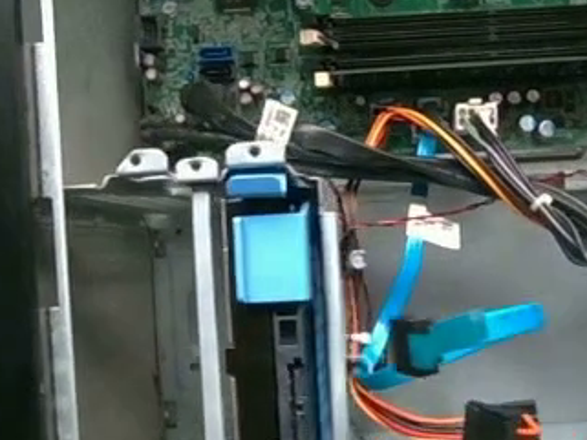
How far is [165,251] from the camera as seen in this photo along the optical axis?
380mm

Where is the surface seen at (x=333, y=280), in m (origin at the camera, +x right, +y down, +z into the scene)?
(0.013, 0.019, 0.226)

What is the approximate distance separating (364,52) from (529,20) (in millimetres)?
80

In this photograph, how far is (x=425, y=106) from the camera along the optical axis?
340 mm

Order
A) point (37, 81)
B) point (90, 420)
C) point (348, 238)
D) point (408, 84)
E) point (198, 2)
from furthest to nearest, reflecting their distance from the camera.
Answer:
point (198, 2), point (408, 84), point (348, 238), point (90, 420), point (37, 81)

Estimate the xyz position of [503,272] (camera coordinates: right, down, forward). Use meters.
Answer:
(0.108, 0.027, 0.364)

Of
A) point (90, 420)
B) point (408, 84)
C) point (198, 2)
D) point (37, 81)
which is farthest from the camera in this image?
point (198, 2)

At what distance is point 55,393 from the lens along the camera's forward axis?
8.43 inches

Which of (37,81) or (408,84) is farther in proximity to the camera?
(408,84)

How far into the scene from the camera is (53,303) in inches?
8.47

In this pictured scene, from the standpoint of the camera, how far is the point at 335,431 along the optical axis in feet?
0.738

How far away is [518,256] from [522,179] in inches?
3.23

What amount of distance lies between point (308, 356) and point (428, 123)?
13.2cm

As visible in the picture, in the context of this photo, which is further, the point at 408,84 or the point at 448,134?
the point at 408,84

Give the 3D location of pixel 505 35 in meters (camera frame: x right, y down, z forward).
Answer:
(0.102, -0.088, 0.342)

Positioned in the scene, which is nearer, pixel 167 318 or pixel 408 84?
pixel 408 84

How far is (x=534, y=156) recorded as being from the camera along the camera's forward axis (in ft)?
1.140

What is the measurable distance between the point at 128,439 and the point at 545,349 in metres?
0.207

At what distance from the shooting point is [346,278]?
29.6cm

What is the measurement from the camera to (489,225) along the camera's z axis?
1.198 feet

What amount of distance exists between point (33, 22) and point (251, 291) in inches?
3.89

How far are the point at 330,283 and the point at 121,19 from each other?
0.625ft

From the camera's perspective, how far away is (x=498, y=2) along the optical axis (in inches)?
13.81
